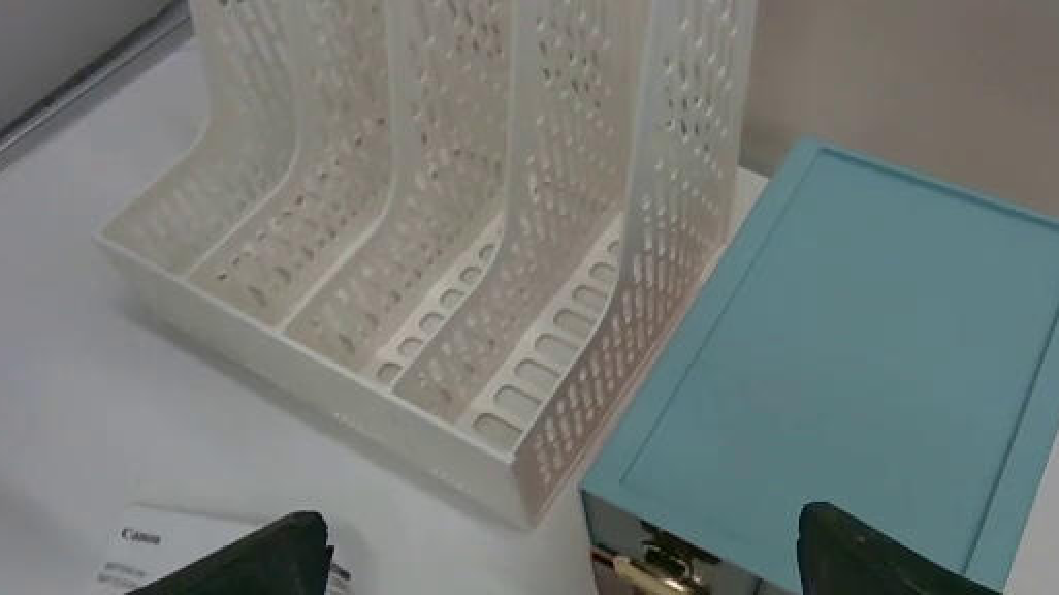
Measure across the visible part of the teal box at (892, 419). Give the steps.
Actual size ≈ 15.9 cm
Endpoints: (670, 343), (1041, 470)
Size in the image = √((1041 - 670)² + (470 - 343)²) = 392 px
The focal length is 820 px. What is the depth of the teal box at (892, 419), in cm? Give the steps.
Distance from the camera = focal length · actual size / size in the image = 820 · 15.9 / 392 = 33.3 cm
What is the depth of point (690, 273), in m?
0.531
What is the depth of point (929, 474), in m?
0.326
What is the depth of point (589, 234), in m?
0.565
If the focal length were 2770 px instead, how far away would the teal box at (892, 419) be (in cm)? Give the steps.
Distance from the camera = focal length · actual size / size in the image = 2770 · 15.9 / 392 = 112.4 cm
